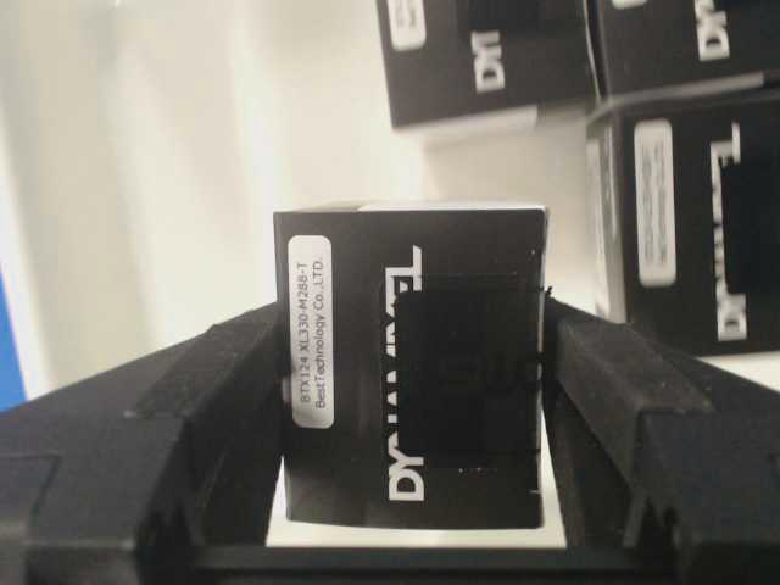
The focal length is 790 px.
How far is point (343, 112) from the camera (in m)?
0.24
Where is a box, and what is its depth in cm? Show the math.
Position in the image: (412, 305)
Endpoints: (410, 207), (413, 526)
Size in pixels = sqrt((413 - 410)^2 + (526 - 207)^2) = 319 px
Actual size: about 5.6 cm
Distance = focal length * actual size / size in pixels = 790 * 5.6 / 319 = 13.9 cm
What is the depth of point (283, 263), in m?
0.14
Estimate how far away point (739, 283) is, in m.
0.18
